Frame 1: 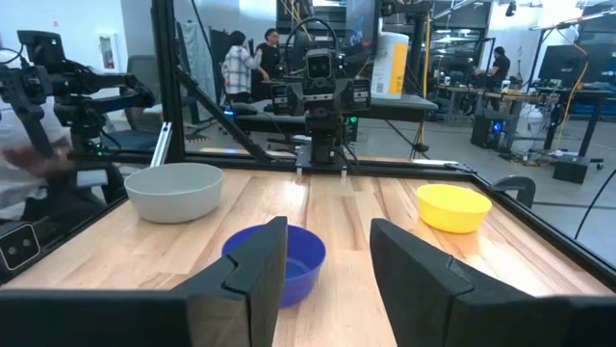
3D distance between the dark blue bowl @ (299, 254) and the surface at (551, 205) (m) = 2.88
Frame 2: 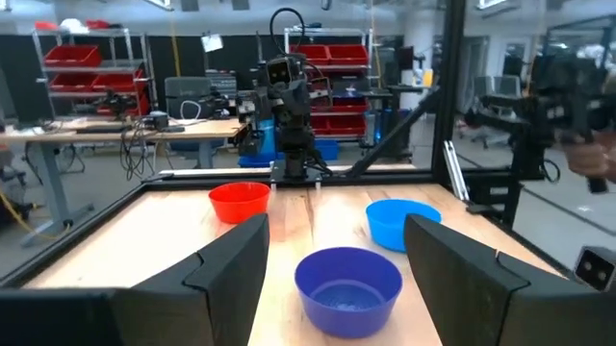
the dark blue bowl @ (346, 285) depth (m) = 0.40
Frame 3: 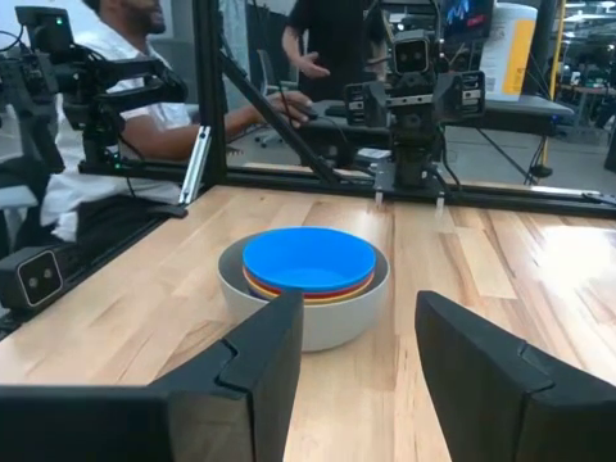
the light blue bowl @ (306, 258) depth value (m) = 0.42
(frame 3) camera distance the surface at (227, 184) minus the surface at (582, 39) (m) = -3.04
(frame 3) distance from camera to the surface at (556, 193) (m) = 0.76
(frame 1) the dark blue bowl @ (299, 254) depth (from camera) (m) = 0.40
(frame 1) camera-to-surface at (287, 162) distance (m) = 0.79
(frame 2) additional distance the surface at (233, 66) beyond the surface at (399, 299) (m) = 3.59
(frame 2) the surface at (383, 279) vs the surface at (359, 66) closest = surface at (383, 279)
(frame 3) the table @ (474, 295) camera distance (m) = 0.45
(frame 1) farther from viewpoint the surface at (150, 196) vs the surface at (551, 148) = surface at (551, 148)
